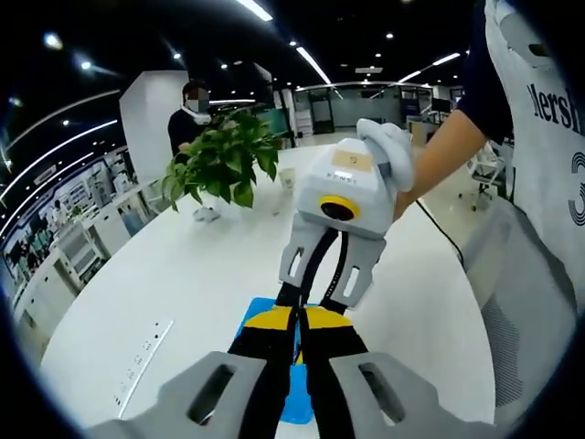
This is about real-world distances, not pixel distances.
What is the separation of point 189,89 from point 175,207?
1189 millimetres

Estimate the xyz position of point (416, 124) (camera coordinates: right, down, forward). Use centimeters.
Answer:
(307.2, -243.3, 376.7)

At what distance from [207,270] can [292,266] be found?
0.342 m

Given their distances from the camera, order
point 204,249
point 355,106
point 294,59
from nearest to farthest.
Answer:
point 204,249 → point 294,59 → point 355,106

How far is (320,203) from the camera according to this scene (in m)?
0.123

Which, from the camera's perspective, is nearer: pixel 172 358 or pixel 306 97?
pixel 172 358

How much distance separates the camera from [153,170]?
2483 millimetres

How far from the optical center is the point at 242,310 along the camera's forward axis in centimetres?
31.3

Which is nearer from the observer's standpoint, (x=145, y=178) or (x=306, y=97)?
(x=145, y=178)

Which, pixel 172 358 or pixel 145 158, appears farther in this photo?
pixel 145 158

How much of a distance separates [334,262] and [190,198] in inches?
35.57

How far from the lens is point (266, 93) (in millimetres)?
1635

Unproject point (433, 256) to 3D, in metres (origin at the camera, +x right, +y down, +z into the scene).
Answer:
(0.293, 0.077, 0.329)

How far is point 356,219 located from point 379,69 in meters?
6.241

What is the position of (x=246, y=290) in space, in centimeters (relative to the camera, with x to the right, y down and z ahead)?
(-9.8, 13.8, 35.6)

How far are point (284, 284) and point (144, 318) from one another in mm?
395

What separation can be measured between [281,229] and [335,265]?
0.674 feet

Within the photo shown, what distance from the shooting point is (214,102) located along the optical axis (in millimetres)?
4234

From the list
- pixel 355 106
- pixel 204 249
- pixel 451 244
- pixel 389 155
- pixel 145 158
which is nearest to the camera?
pixel 389 155

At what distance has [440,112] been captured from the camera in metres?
3.032

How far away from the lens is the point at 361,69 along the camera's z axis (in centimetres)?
409.2

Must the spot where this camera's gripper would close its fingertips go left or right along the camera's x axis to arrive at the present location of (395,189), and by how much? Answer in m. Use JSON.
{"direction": "right", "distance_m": 0.067}

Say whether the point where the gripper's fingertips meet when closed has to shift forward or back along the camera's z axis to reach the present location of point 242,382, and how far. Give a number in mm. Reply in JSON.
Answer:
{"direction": "back", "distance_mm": 74}

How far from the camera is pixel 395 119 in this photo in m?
4.896

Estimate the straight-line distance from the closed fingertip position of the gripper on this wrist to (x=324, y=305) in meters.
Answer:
0.035

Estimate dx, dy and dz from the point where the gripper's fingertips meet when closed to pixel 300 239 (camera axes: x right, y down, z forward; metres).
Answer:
(0.001, -0.042, 0.053)

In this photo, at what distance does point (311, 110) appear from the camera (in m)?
5.499
